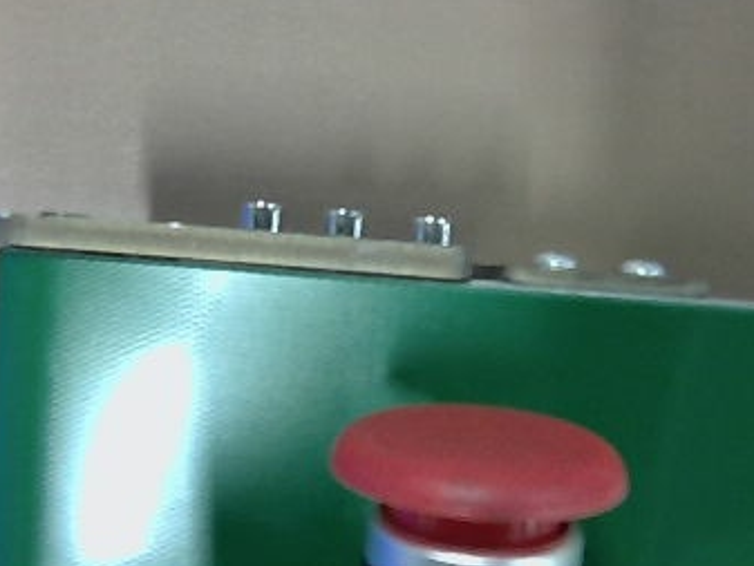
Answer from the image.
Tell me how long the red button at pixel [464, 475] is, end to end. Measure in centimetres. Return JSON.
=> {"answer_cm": 3.9}
